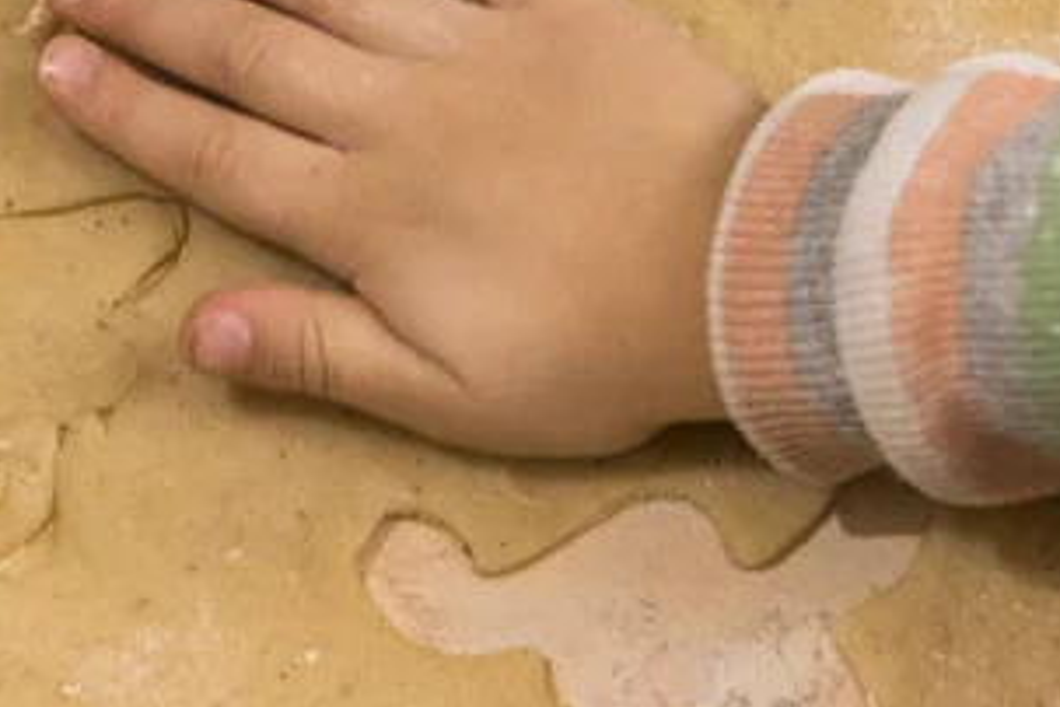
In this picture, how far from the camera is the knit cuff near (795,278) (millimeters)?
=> The knit cuff near (795,278) sits 456 millimeters from the camera.
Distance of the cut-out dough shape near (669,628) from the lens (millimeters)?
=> From the viewpoint of this photo, the cut-out dough shape near (669,628) is 491 millimeters away.
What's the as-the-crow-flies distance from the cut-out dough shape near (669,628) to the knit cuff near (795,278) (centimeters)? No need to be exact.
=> The real-world distance between the cut-out dough shape near (669,628) and the knit cuff near (795,278) is approximately 7 centimeters.
